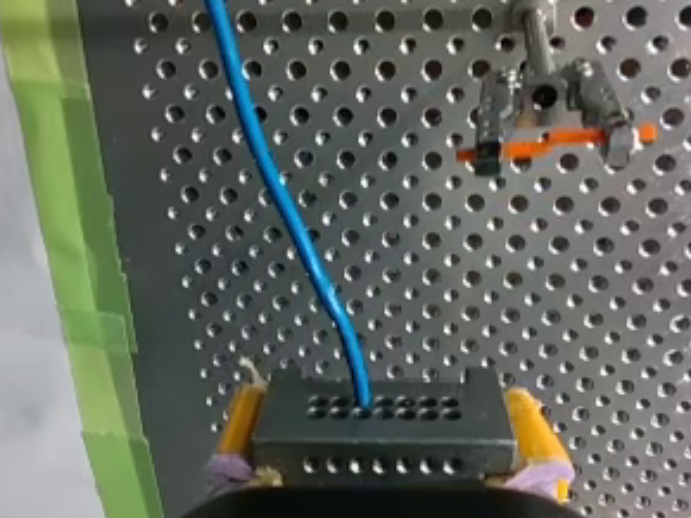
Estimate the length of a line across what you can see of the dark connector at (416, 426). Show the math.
Physical size ≈ 4.1 cm
Opposite edges: (250, 426), (509, 426)
Size in pixels = 509 - 250 = 259 px
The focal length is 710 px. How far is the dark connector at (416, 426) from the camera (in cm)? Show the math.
Distance = focal length × physical size / size in pixels = 710 × 4.1 / 259 = 11.2 cm
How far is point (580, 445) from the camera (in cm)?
39.7
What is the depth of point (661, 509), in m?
0.408
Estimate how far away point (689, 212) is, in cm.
31.9
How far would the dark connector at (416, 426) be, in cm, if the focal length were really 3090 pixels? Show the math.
Distance = focal length × physical size / size in pixels = 3090 × 4.1 / 259 = 48.9 cm
